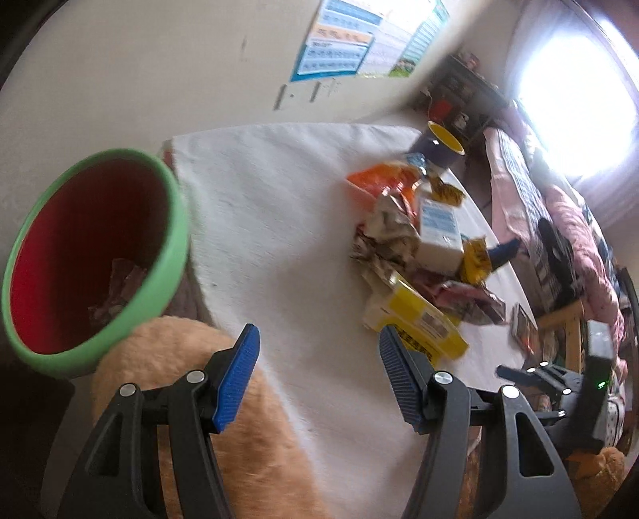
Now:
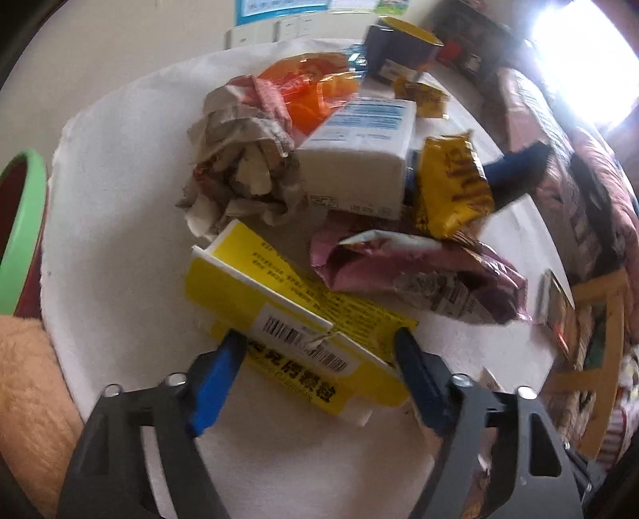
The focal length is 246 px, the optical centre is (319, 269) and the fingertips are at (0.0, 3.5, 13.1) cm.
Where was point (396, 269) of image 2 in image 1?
[452, 298]
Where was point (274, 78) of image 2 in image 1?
[380, 178]
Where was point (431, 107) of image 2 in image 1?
[453, 201]
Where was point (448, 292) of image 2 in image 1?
[469, 309]
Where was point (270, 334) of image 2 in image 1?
[423, 320]
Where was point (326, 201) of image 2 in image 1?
[424, 265]
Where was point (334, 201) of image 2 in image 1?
[427, 266]
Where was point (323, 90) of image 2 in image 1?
[410, 194]
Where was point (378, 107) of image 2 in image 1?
[439, 213]
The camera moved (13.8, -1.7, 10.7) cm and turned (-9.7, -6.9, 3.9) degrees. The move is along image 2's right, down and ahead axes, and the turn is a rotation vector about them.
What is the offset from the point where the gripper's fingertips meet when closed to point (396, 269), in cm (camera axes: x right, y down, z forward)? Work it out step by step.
In image 1: (452, 298)
Lens distortion: too large to triangulate
Depth by eye: about 11.1 cm
Right of the camera = (x - centre x) * depth / focal length = (396 - 319) * 11.1 / 246 = 3.5 cm
Down from the camera = (y - centre y) * depth / focal length = (269 - 269) * 11.1 / 246 = 0.0 cm
From the fingertips = (right, down, depth) - fingertips = (3.5, 0.0, 11.1) - (0.0, 3.5, 13.1) = (3.5, -3.5, -2.0) cm
Is that point where the fingertips would close? no
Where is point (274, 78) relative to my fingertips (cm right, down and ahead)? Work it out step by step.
In image 1: (380, 178)
Lens distortion: too large to triangulate
Depth by eye: about 14.8 cm
Right of the camera: about -3.6 cm
Down from the camera: about -15.0 cm
From the fingertips = (right, down, depth) - fingertips = (-3.6, -15.0, 14.8) - (0.0, 3.5, 13.1) = (-3.6, -18.5, 1.7) cm
Is that point where the fingertips would close? no
